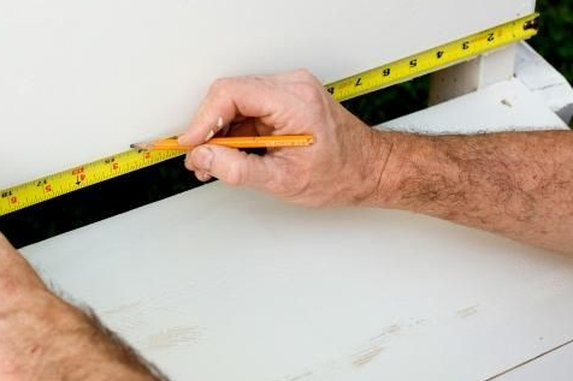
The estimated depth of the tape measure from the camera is 97 centimetres.
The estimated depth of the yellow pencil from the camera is 87 centimetres.
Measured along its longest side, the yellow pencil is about 12 centimetres.
